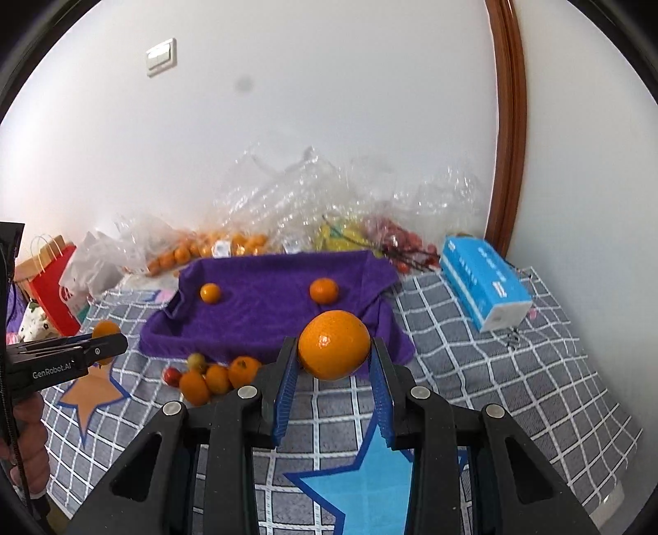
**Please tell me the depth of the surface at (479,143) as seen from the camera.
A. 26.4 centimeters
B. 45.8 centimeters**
B.

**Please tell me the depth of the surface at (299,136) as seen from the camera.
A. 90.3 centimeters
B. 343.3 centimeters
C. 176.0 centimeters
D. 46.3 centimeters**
D.

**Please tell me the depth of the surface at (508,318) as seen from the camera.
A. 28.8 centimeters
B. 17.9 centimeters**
A.

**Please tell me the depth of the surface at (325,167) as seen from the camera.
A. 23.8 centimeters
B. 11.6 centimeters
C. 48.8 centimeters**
C.

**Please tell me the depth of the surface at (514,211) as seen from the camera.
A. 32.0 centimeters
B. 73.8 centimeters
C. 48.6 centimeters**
C.

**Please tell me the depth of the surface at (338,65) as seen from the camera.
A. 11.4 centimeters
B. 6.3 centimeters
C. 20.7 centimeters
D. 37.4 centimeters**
D.

